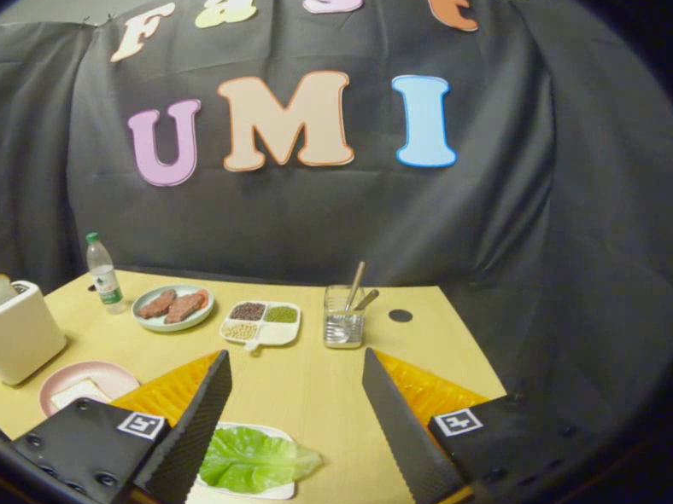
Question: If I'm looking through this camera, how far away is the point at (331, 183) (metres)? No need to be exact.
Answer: 0.71 metres

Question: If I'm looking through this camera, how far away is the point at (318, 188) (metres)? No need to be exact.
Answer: 0.72 metres

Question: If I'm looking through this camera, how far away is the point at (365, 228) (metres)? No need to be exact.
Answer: 0.76 metres

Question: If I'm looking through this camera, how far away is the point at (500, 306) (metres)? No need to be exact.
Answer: 0.78 metres

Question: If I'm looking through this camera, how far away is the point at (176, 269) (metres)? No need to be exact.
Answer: 0.84 metres

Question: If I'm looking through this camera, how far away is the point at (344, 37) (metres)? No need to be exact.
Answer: 0.54 metres

